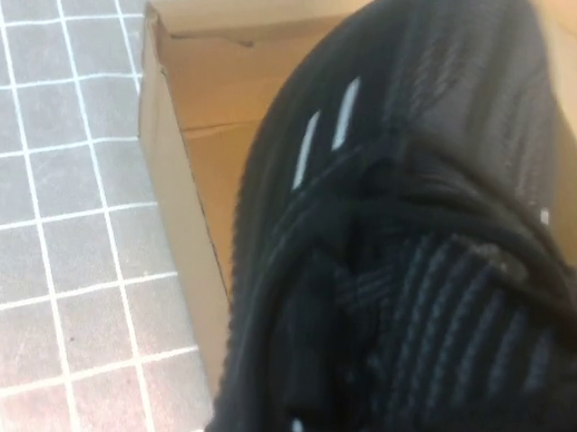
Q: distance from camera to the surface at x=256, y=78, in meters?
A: 0.415 metres
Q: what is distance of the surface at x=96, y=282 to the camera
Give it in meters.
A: 0.402 metres
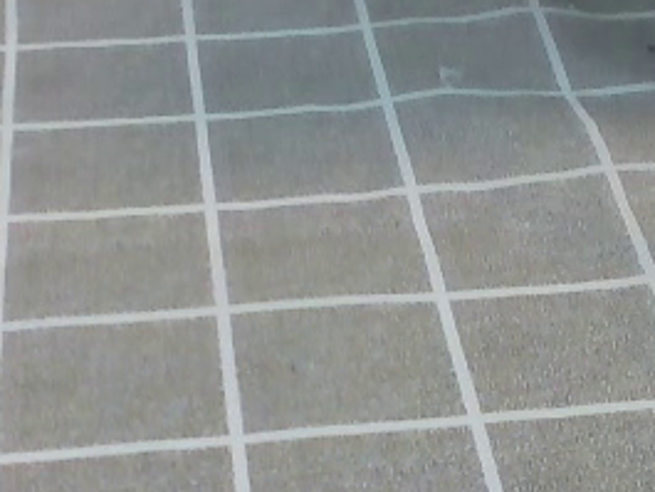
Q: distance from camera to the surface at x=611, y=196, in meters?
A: 0.364 metres
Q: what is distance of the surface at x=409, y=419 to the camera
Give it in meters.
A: 0.303 metres
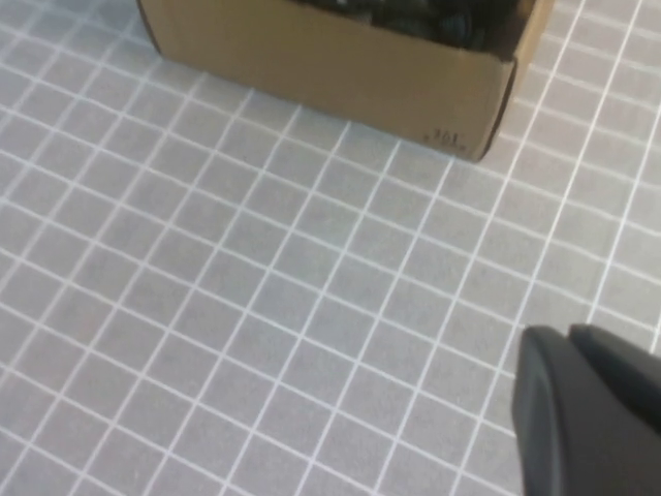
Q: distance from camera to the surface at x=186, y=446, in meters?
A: 0.452 metres
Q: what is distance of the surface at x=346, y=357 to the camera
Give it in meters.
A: 0.472 metres
